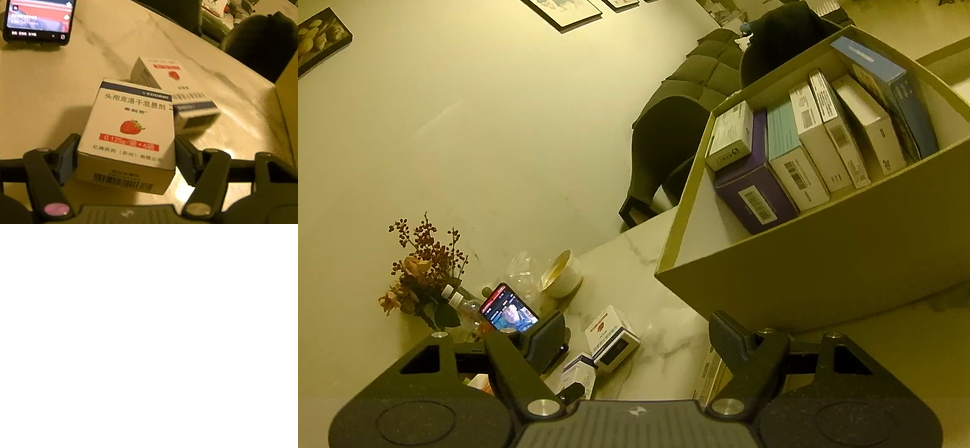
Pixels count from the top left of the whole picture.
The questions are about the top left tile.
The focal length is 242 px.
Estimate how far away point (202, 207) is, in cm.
6.1
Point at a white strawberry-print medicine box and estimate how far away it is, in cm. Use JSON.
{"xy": [131, 128], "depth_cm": 13.8}
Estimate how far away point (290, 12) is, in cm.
363.6
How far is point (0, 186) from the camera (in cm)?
6.7
